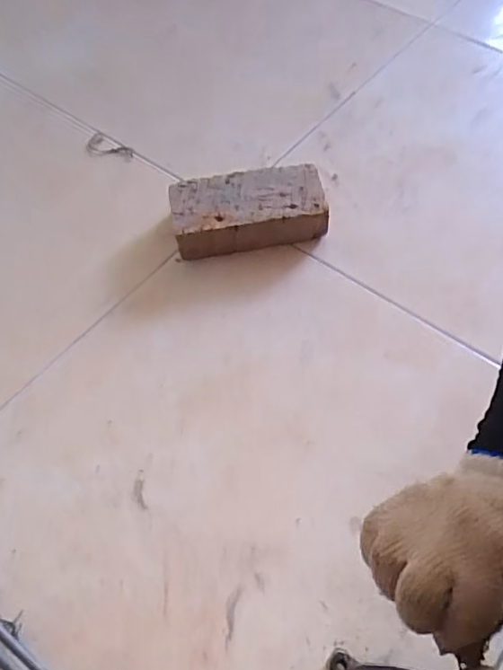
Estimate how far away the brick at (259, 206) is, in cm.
64.6
